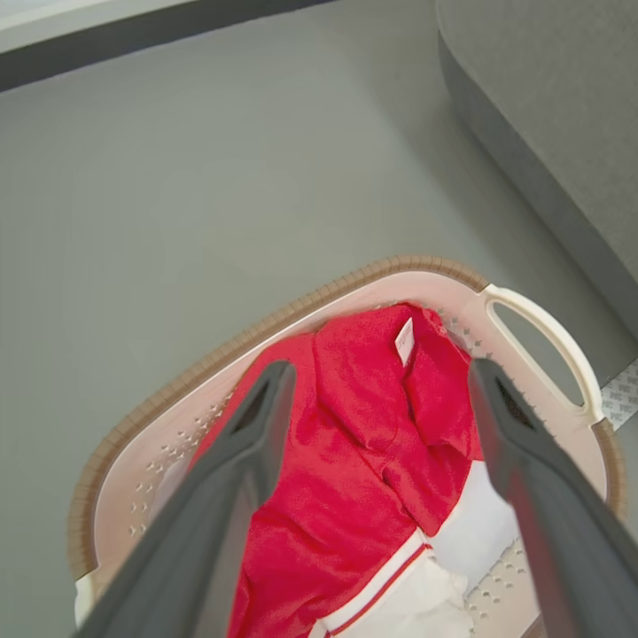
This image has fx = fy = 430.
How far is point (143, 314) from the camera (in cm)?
40.3
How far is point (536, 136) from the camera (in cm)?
39.5
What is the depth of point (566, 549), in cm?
6.1
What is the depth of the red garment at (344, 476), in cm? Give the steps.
Real size ≈ 16.6 cm
Edges: (319, 330), (364, 585)
Size in pixels = √((364 - 319)² + (585 - 330)²) = 259 px
Depth = focal length × real size / size in pixels = 430 × 16.6 / 259 = 27.6 cm
